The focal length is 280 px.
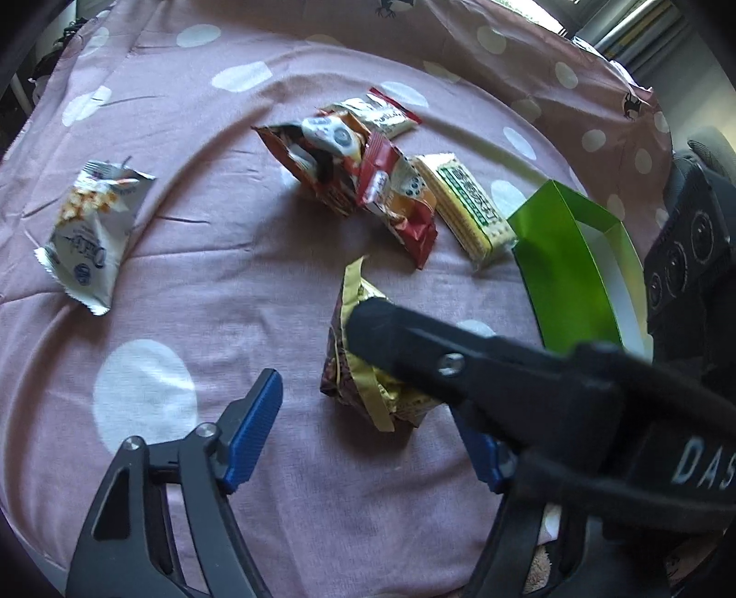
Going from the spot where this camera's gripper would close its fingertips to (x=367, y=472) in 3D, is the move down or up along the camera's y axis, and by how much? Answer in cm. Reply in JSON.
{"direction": "down", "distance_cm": 5.2}

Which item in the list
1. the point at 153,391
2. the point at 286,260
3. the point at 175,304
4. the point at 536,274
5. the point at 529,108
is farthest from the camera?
the point at 529,108

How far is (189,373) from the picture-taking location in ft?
0.384

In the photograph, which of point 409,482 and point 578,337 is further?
point 578,337

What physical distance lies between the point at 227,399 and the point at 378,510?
9.6 centimetres

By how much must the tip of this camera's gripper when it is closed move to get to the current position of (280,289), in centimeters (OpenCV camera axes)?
(-4.8, -4.1, 2.0)

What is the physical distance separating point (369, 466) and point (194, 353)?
0.349ft

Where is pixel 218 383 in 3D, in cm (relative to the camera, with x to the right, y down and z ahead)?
(-7.4, 4.1, 12.1)

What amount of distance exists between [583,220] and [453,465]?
294 mm

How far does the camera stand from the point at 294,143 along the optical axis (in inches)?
5.47

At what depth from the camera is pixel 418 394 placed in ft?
0.378

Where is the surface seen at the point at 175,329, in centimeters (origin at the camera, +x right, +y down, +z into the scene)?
(-10.1, 1.5, 12.3)

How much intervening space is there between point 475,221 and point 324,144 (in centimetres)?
12.7

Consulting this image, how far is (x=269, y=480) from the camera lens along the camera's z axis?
10.9 centimetres

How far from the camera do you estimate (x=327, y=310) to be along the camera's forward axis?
0.156m

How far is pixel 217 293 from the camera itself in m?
0.138

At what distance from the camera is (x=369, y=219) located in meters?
0.188

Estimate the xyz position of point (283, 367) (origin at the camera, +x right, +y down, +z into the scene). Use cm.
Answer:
(-4.3, 3.4, 13.6)

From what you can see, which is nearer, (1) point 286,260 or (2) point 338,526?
(2) point 338,526

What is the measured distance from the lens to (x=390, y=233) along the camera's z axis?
190 mm

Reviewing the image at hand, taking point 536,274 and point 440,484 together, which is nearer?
point 440,484

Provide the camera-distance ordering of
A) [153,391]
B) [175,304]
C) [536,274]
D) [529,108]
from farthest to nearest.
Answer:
1. [529,108]
2. [536,274]
3. [175,304]
4. [153,391]

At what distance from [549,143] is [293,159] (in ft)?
1.704

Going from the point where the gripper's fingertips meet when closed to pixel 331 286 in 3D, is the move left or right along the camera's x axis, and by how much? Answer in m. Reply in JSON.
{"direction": "left", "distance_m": 0.021}

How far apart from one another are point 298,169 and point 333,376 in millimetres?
112

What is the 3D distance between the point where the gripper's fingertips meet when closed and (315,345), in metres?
0.034

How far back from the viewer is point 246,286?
145 mm
